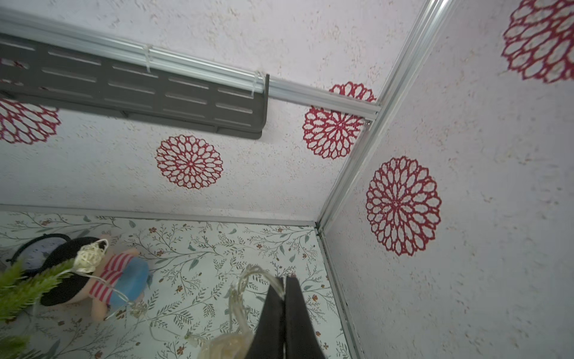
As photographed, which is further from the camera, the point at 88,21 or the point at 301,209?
the point at 301,209

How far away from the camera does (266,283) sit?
0.53 meters

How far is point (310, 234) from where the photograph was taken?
27.27 inches

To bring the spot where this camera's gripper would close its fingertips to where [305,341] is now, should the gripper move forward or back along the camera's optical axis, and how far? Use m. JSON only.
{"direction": "back", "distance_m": 0.035}

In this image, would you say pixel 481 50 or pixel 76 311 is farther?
pixel 76 311

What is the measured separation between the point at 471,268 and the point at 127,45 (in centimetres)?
68.5

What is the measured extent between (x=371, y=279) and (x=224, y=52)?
60.6 cm

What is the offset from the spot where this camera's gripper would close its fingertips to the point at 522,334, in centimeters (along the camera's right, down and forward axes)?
(31.6, 14.7, 17.1)

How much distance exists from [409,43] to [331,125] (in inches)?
8.99

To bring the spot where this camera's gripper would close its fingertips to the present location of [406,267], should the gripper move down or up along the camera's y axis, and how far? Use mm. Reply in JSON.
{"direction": "down", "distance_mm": 133}

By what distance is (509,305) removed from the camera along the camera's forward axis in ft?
0.92

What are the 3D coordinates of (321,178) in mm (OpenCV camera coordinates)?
(121, 8, 654)

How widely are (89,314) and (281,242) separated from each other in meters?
0.45

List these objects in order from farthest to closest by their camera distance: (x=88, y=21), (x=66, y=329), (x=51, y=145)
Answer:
(x=51, y=145) > (x=66, y=329) > (x=88, y=21)

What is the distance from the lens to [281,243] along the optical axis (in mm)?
636

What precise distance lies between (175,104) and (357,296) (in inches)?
24.96

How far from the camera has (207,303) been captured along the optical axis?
46.4 centimetres

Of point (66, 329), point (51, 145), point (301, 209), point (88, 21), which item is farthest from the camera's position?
point (301, 209)

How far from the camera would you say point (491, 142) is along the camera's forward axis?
311 mm

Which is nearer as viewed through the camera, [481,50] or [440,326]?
[481,50]

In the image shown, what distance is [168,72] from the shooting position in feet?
1.28

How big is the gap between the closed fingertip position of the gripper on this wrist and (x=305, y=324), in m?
0.03

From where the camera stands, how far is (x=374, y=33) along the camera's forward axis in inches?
16.62

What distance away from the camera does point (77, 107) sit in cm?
33.5

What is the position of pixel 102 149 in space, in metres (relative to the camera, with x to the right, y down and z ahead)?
(-0.448, -0.061, 0.493)

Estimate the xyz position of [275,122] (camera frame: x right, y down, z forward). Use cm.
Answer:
(-2.3, -12.8, 51.4)

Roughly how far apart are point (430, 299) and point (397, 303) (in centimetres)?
8.1
